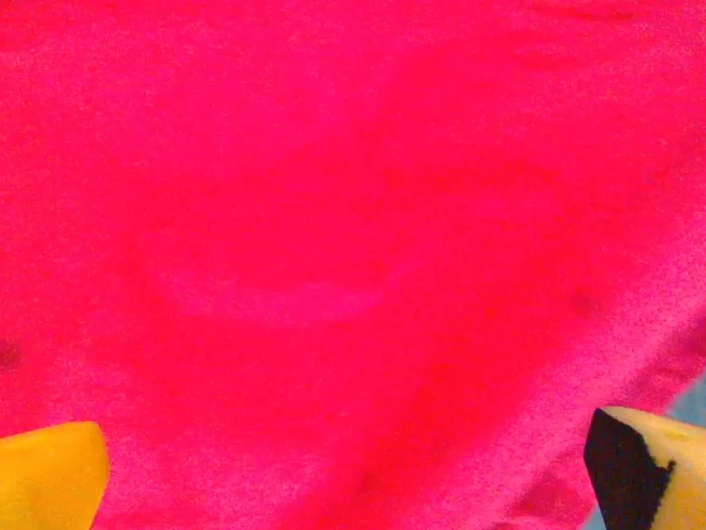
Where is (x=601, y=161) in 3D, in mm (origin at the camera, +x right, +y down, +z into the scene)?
(136, -56, 270)

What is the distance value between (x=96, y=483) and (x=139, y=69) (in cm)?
19.3

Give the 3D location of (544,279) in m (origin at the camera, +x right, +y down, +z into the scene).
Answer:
(0.095, 0.007, 0.247)

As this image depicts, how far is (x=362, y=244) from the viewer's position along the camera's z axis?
0.781ft

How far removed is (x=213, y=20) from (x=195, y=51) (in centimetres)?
1.9

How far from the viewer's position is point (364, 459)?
0.714 feet

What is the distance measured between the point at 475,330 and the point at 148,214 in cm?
16.1

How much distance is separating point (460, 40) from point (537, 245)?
0.120 meters

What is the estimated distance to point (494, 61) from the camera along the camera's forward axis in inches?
10.77

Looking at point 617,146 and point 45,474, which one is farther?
point 617,146

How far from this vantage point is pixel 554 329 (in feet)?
0.783

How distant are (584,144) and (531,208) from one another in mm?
52

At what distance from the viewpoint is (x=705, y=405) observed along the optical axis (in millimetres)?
277

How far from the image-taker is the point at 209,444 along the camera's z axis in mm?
206

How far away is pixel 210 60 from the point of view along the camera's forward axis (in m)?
0.231

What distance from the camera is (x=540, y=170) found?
0.265 m

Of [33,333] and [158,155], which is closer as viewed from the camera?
[33,333]

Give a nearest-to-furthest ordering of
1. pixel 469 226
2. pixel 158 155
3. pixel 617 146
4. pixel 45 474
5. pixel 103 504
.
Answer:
pixel 45 474 → pixel 103 504 → pixel 158 155 → pixel 469 226 → pixel 617 146

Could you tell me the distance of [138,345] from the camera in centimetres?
20.5

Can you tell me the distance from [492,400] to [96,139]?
214 mm

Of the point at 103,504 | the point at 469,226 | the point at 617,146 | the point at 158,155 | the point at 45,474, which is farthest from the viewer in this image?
the point at 617,146

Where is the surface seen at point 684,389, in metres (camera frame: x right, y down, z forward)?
(0.182, 0.068, 0.275)

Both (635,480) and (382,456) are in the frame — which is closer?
(635,480)
